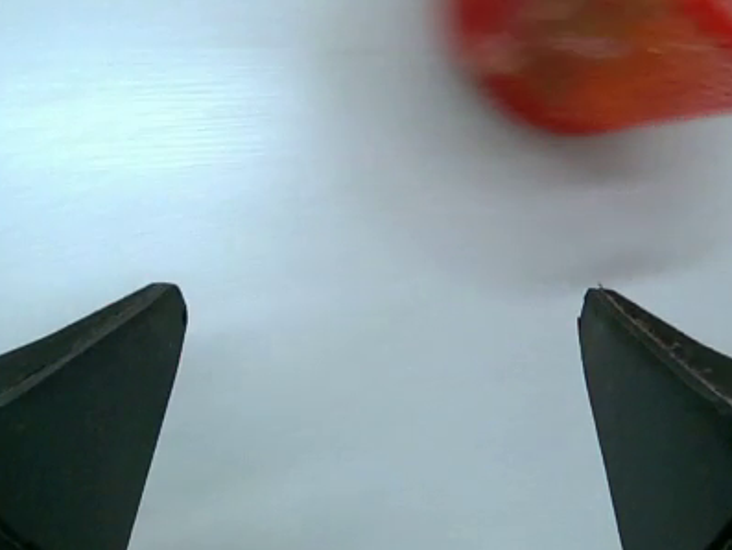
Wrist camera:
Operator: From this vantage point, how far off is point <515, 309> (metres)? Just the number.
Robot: 0.461
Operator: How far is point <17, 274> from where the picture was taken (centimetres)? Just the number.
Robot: 37.0
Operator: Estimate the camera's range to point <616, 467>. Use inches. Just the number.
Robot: 5.0
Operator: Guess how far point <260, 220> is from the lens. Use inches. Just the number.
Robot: 16.2
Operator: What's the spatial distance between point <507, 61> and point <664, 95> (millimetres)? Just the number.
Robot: 99
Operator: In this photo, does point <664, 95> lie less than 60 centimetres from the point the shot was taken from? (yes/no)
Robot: yes
